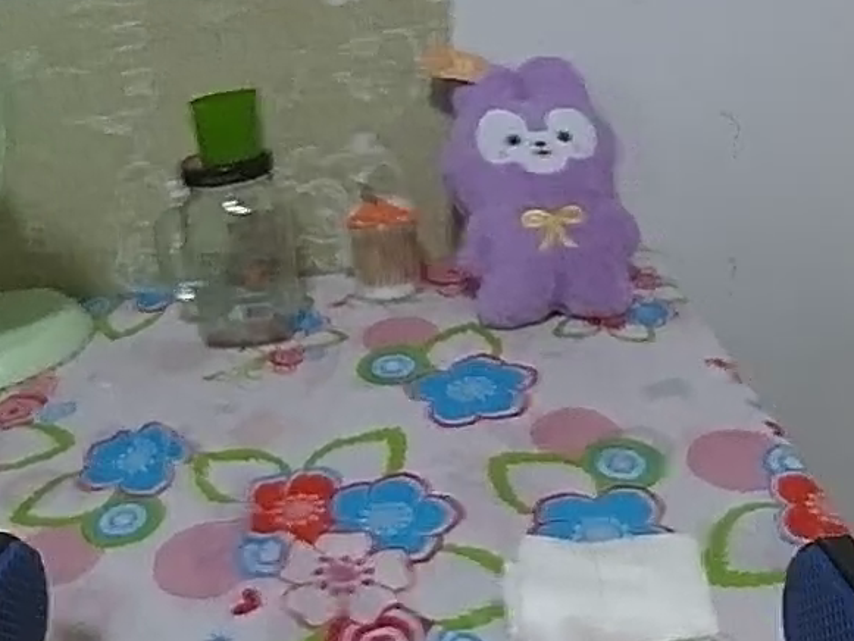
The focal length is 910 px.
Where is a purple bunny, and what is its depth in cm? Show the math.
Position in the image: (531, 150)
Edge pixels: (460, 205), (612, 181)
Size in pixels = √((612 − 460)² + (205 − 181)²) = 154 px
Physical size ≈ 11.9 cm
Distance from the camera = focal length × physical size ÷ size in pixels = 910 × 11.9 ÷ 154 = 70.3 cm
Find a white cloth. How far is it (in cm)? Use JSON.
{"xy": [571, 596], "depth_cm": 35.8}
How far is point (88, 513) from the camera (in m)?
0.490
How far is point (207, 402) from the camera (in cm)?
60.8
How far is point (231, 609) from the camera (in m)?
0.411
